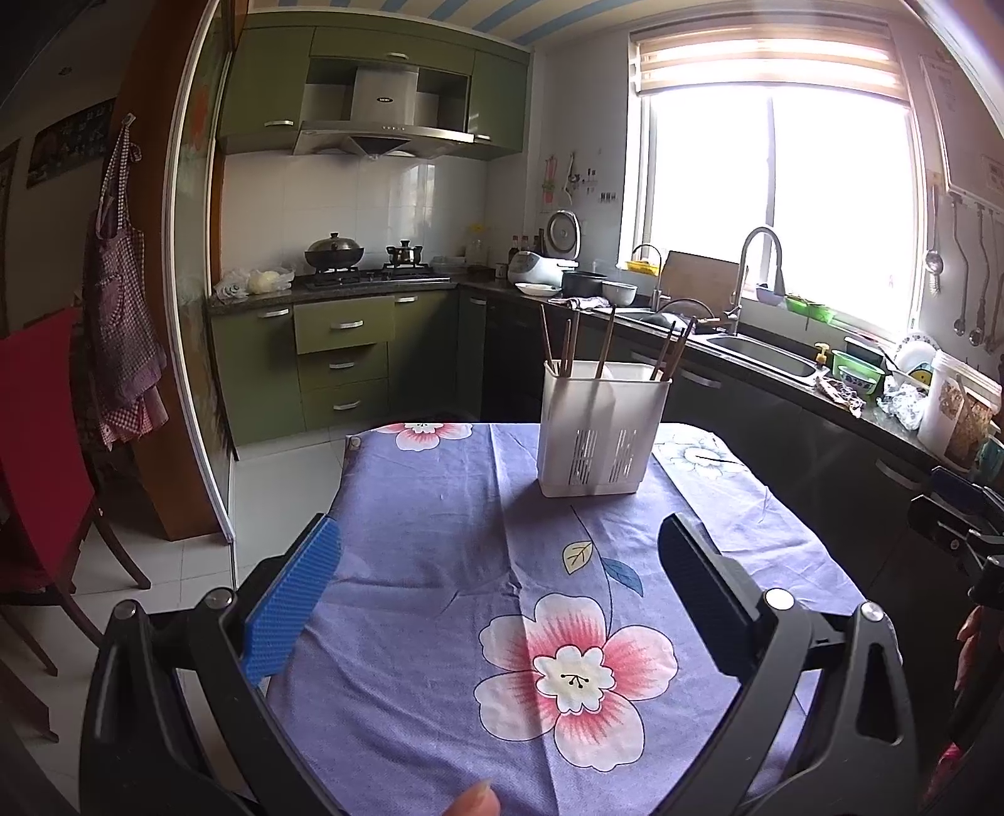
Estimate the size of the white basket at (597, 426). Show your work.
Actual span ≈ 16.6 cm
Edge pixels: (597, 494), (608, 363)
Span in the image = √((608 − 597)² + (494 − 363)²) = 131 px
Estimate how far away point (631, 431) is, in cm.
43.7
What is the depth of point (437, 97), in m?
1.91
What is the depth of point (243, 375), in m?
1.53
